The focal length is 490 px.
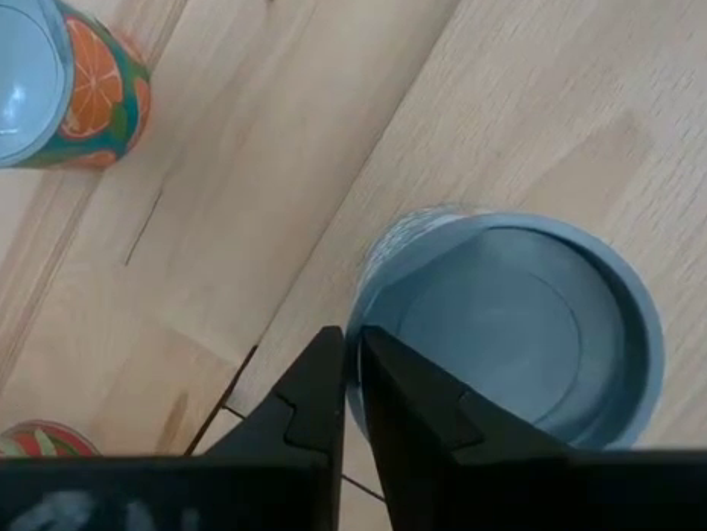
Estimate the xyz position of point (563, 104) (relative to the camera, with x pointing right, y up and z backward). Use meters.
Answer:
(0.062, 0.048, -0.152)

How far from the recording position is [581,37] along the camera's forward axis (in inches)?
5.87

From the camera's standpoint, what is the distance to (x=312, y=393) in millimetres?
71

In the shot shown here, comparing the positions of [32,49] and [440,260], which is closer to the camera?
[440,260]

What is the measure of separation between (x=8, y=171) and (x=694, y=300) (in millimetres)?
266

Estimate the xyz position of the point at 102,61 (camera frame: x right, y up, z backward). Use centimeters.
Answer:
(-8.4, 6.9, -15.9)

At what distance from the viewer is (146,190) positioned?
0.667 feet

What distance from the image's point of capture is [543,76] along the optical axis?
15.1 centimetres

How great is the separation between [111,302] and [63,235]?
0.04 m

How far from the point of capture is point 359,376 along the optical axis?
9.8 centimetres

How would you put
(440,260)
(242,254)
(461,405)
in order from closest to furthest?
(461,405) < (440,260) < (242,254)

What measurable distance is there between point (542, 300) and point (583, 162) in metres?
0.06

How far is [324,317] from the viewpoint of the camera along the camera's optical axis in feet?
0.69

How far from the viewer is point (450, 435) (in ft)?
0.20

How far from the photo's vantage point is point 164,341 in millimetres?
213

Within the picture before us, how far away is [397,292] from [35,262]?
0.594 feet

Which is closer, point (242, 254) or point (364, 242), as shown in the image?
point (364, 242)

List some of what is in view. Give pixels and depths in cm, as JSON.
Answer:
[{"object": "can", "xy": [510, 335], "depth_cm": 11.5}]
